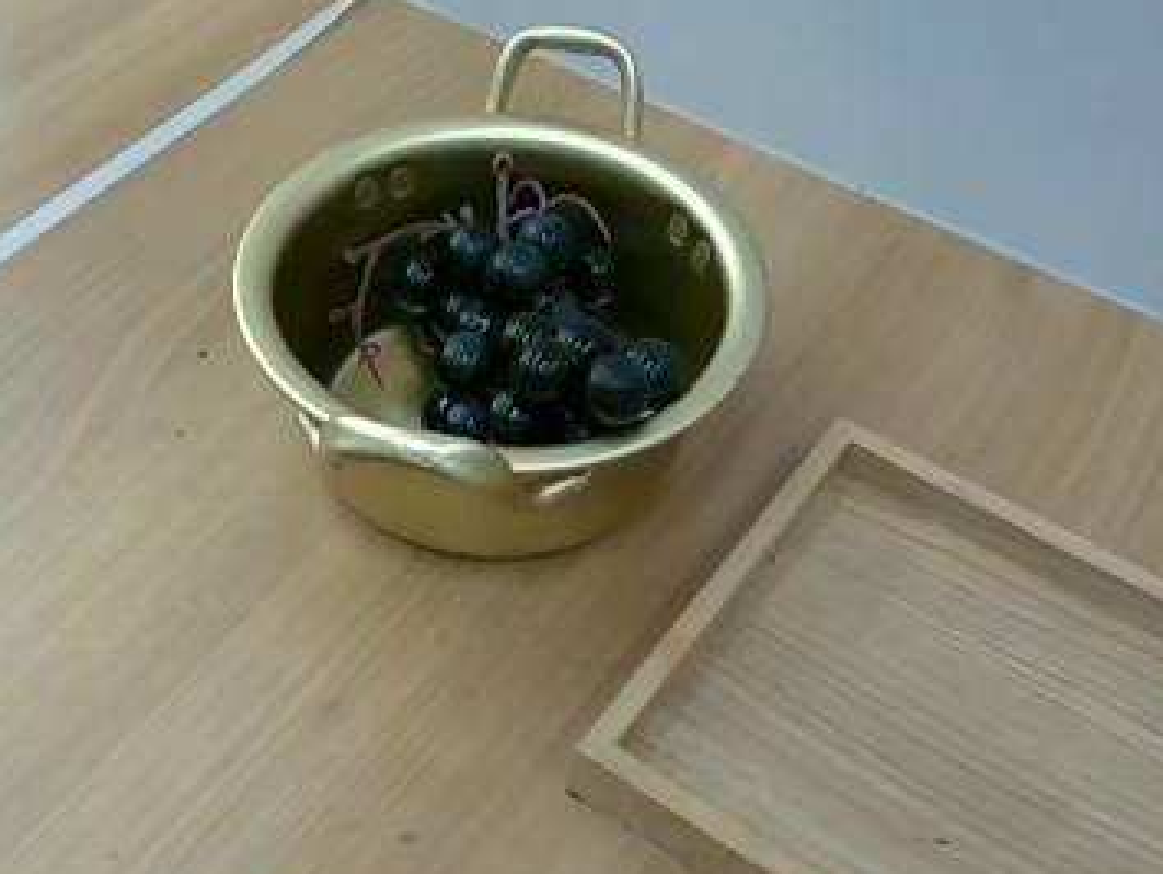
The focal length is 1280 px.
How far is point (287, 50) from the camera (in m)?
0.59
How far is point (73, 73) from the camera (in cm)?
58.0
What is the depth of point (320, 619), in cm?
40.6
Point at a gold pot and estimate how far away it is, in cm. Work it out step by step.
Pixel: (691, 290)
Endpoints: (400, 130), (632, 515)
Size in the image = sqrt((632 - 400)^2 + (515 - 130)^2) = 449 px
Physical size: about 15.8 cm
Distance = focal length * physical size / size in the image = 1280 * 15.8 / 449 = 45.0 cm
